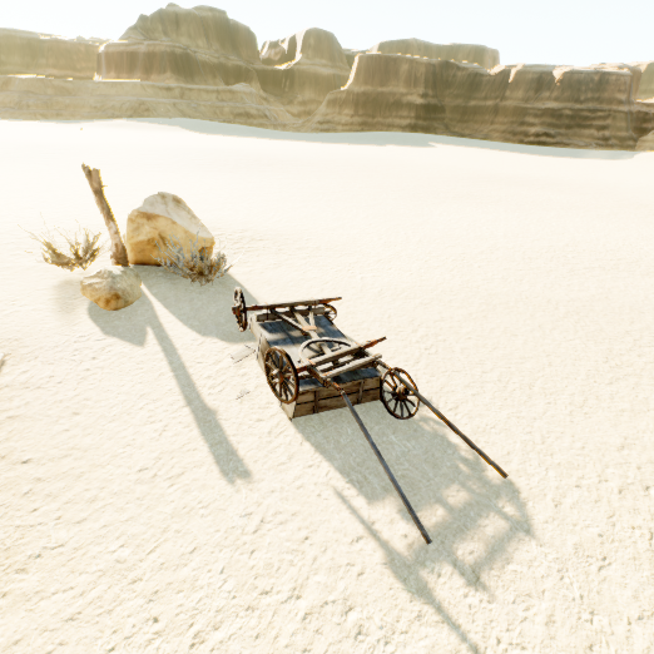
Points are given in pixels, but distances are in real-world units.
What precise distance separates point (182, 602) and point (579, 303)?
978cm

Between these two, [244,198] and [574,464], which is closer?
[574,464]

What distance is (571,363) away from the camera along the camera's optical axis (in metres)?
6.97

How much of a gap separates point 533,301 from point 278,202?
12378 mm

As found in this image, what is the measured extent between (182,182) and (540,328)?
2014 centimetres

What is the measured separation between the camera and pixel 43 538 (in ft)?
11.3

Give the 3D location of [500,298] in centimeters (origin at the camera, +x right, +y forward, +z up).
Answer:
(395, 944, 63)

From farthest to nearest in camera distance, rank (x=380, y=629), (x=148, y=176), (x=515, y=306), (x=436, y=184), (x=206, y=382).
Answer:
(x=436, y=184)
(x=148, y=176)
(x=515, y=306)
(x=206, y=382)
(x=380, y=629)

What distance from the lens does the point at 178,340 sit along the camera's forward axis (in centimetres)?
675

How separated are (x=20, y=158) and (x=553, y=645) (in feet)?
121

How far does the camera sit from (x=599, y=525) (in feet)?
13.4

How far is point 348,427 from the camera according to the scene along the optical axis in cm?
509

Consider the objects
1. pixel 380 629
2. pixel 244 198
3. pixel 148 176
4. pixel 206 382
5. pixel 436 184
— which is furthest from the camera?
pixel 436 184

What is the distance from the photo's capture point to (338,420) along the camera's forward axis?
5210 mm

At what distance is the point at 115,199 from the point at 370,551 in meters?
17.9

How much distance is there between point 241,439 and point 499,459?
3.09 m

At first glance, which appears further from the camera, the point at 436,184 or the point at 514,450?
the point at 436,184

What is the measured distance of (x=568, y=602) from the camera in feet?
11.1

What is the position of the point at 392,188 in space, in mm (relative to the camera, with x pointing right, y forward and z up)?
(3791, 24076, 8083)

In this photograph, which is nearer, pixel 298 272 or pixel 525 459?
pixel 525 459

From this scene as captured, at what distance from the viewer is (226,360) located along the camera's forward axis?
6.30m

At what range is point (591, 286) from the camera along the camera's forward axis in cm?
1061

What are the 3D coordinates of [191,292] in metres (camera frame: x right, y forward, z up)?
(-2.97, 8.60, 0.74)
